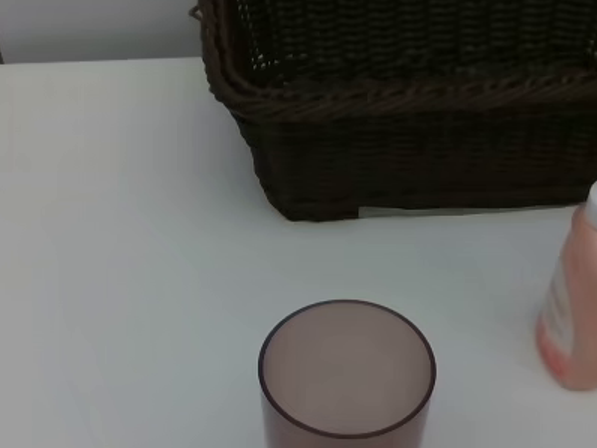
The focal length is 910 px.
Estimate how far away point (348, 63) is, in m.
0.64
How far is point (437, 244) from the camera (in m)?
0.54
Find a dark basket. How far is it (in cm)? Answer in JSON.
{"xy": [377, 93], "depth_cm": 46.8}
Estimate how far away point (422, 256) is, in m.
0.53
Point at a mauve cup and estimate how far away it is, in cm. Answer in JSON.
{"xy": [347, 369], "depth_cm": 40.0}
